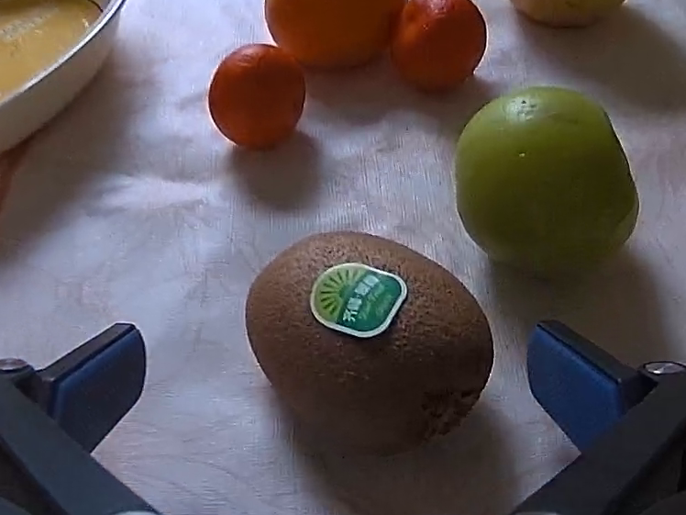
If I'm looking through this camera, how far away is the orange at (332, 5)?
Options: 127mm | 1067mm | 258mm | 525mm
258mm

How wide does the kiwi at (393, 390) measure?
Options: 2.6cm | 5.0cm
5.0cm

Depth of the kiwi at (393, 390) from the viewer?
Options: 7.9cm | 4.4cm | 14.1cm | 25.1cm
14.1cm

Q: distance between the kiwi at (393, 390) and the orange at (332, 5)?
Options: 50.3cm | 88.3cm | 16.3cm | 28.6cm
16.3cm

